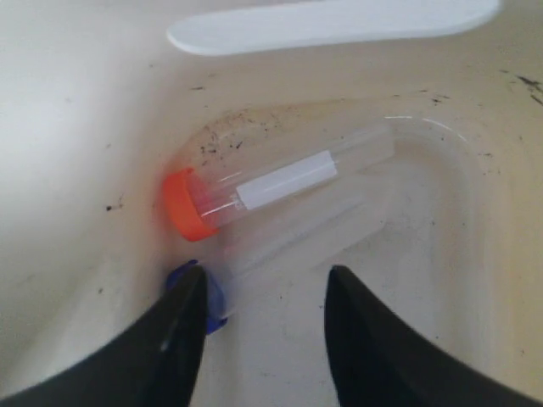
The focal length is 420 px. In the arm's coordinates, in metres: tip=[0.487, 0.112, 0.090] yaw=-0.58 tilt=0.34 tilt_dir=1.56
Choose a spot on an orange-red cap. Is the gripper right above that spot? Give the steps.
Orange-red cap: at (185, 204)
Where the gripper would land: (298, 242)
Error right in the picture ≈ -0.048 m
Error up in the picture ≈ 0.019 m
Picture right, in the arm's axes = (cos(yaw), sin(yaw)) = (cos(-0.58), sin(-0.58)) = (0.836, -0.548)
Picture up, in the arm's axes = (-sin(yaw), cos(yaw)) = (0.548, 0.836)
Move = error right × picture right + error up × picture up = -0.048 × (0.836, -0.548) + 0.019 × (0.548, 0.836) = (-0.030, 0.042) m
New position = tip + move = (0.487, 0.112) + (-0.030, 0.042) = (0.457, 0.154) m
Length of the move = √((-0.030)² + 0.042²) = 0.052 m
Lined up (within 0.02 m)? 0.052 ≥ 0.02, so no
